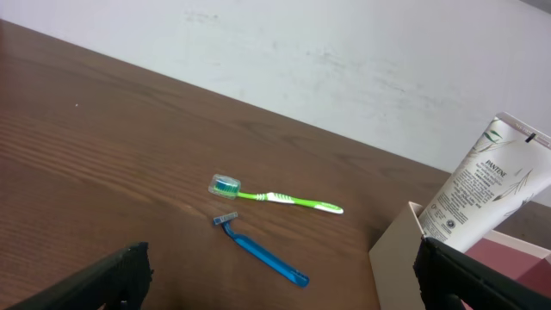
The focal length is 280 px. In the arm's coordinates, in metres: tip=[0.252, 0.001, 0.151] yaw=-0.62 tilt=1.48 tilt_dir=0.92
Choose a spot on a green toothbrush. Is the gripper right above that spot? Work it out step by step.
Green toothbrush: pixel (225, 186)
Spot straight below the gripper: below the picture
Error right in the picture ≈ -0.013 m
Error up in the picture ≈ 0.206 m
Picture right, in the arm's axes = (cos(yaw), sin(yaw)) = (cos(-0.62), sin(-0.62)) = (0.814, -0.581)
Picture up, in the arm's axes = (-sin(yaw), cos(yaw)) = (0.581, 0.814)
Move = error right × picture right + error up × picture up = -0.013 × (0.814, -0.581) + 0.206 × (0.581, 0.814) = (0.109, 0.175) m
Goal = tip + move = (0.252, 0.001) + (0.109, 0.175) = (0.361, 0.176) m
Length of the move = √(0.109² + 0.175²) = 0.206 m
Lined up (within 0.02 m)? 0.206 ≥ 0.02, so no
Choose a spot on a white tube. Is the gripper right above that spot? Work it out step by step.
White tube: pixel (502, 175)
Spot straight below the gripper: below the picture
Error right in the picture ≈ 0.194 m
Error up in the picture ≈ 0.124 m
Picture right, in the arm's axes = (cos(yaw), sin(yaw)) = (cos(-0.62), sin(-0.62)) = (0.814, -0.581)
Picture up, in the arm's axes = (-sin(yaw), cos(yaw)) = (0.581, 0.814)
Move = error right × picture right + error up × picture up = 0.194 × (0.814, -0.581) + 0.124 × (0.581, 0.814) = (0.230, -0.012) m
Goal = tip + move = (0.252, 0.001) + (0.230, -0.012) = (0.482, -0.011) m
Length of the move = √(0.230² + (-0.012)²) = 0.230 m
Lined up (within 0.02 m)? 0.230 ≥ 0.02, so no
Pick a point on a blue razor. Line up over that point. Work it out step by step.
Blue razor: pixel (291, 274)
Spot straight below the gripper: below the picture
Error right in the picture ≈ 0.072 m
Error up in the picture ≈ 0.112 m
Picture right, in the arm's axes = (cos(yaw), sin(yaw)) = (cos(-0.62), sin(-0.62)) = (0.814, -0.581)
Picture up, in the arm's axes = (-sin(yaw), cos(yaw)) = (0.581, 0.814)
Move = error right × picture right + error up × picture up = 0.072 × (0.814, -0.581) + 0.112 × (0.581, 0.814) = (0.124, 0.049) m
Goal = tip + move = (0.252, 0.001) + (0.124, 0.049) = (0.376, 0.050) m
Length of the move = √(0.124² + 0.049²) = 0.133 m
Lined up before moving (within 0.02 m)? 0.133 ≥ 0.02, so no
